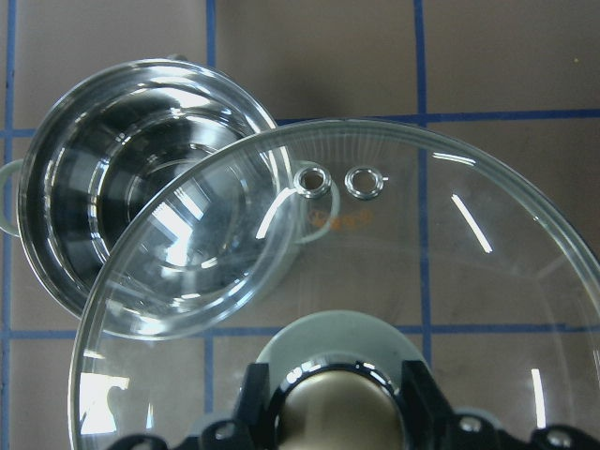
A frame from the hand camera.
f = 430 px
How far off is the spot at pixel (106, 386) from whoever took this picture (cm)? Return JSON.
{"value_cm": 21.0}
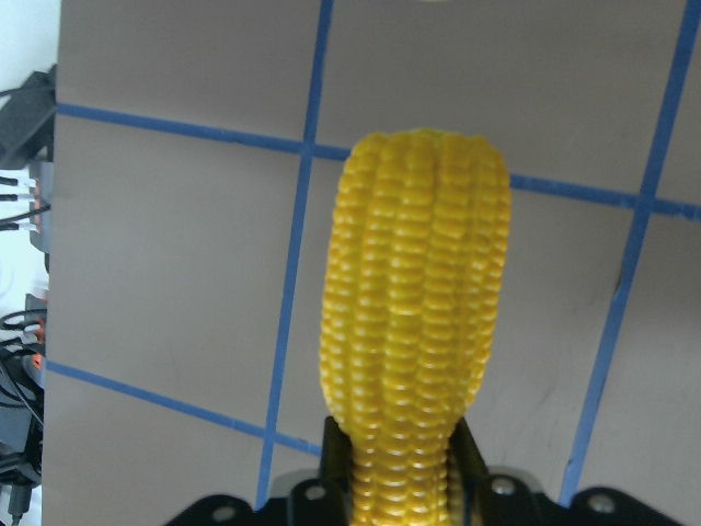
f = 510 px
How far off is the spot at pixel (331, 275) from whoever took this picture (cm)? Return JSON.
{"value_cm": 13.4}
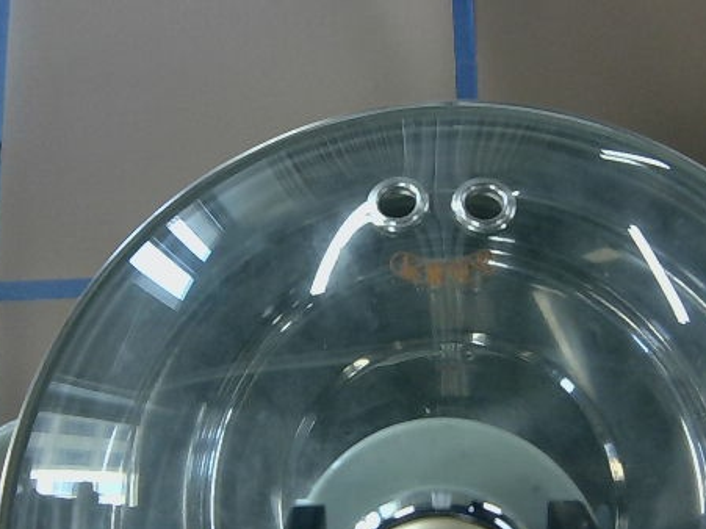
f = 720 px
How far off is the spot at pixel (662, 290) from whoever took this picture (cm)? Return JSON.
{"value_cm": 19.4}
